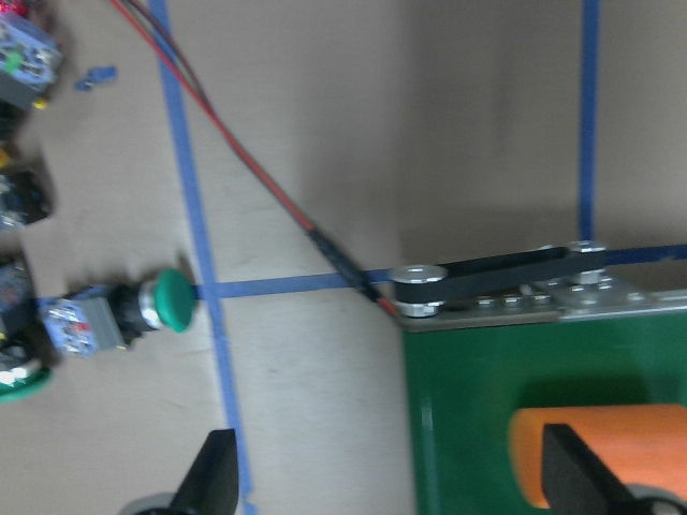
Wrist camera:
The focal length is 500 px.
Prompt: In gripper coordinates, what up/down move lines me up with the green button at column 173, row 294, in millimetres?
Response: The up/down offset of the green button at column 173, row 294 from the tool axis, in the end effector's frame, is 23 millimetres up.

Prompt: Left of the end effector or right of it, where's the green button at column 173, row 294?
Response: The side of the gripper that the green button at column 173, row 294 is on is the left.

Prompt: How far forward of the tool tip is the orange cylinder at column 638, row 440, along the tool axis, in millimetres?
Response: Moving straight along its axis, the tool tip reaches the level of the orange cylinder at column 638, row 440 after 68 millimetres.

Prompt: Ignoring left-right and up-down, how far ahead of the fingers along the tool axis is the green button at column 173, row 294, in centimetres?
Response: The along-axis distance from the fingertips to the green button at column 173, row 294 works out to 12.8 centimetres.

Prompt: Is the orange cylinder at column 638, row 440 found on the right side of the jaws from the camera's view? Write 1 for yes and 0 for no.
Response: 1

